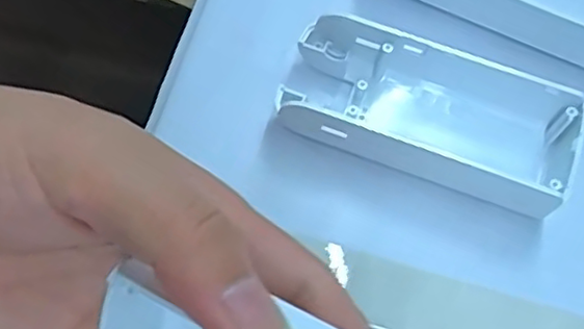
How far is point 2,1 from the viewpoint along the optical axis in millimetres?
311

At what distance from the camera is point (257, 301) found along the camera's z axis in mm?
149

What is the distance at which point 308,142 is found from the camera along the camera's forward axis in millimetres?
260

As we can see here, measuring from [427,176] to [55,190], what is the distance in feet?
0.48

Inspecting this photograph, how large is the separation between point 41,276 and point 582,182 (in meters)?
0.20

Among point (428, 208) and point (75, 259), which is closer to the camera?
point (75, 259)

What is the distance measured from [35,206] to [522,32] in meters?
0.21

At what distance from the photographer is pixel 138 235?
0.15 m

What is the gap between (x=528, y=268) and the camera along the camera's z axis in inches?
9.67

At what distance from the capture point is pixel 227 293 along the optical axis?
146mm

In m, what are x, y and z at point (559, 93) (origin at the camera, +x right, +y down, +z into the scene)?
(0.098, -0.026, 0.249)

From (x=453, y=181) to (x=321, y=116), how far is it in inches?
2.23

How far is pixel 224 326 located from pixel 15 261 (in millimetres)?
72

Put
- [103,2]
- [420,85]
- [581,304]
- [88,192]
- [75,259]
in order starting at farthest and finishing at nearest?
[103,2] → [420,85] → [581,304] → [75,259] → [88,192]

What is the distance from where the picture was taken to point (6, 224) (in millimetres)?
157

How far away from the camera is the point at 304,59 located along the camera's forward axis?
0.27 metres

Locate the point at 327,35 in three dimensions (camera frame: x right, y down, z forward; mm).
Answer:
(14, -50, 265)

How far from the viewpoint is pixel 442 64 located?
25.9cm

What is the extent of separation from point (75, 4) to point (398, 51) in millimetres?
150

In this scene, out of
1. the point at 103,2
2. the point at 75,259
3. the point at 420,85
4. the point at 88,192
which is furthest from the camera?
the point at 103,2

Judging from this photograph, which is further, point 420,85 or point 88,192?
point 420,85

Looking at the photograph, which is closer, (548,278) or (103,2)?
(548,278)

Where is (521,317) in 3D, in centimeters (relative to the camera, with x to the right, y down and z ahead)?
(8.2, 5.4, 23.9)
